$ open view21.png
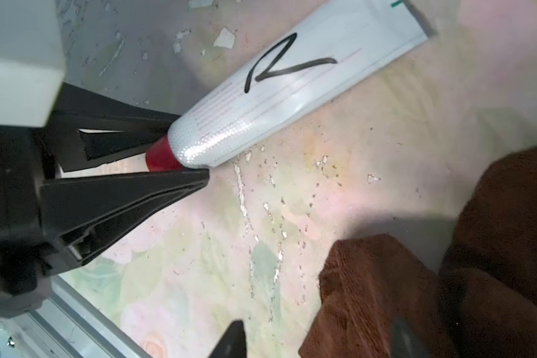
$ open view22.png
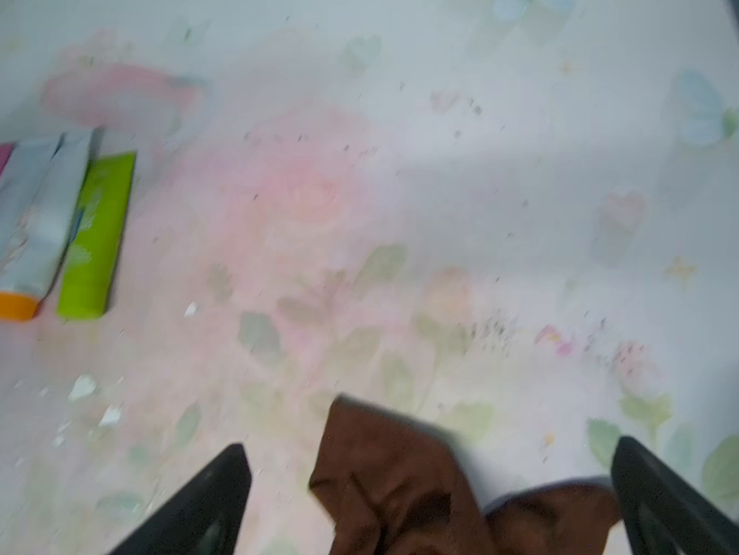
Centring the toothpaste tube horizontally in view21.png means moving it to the left.
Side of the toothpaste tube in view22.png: left.
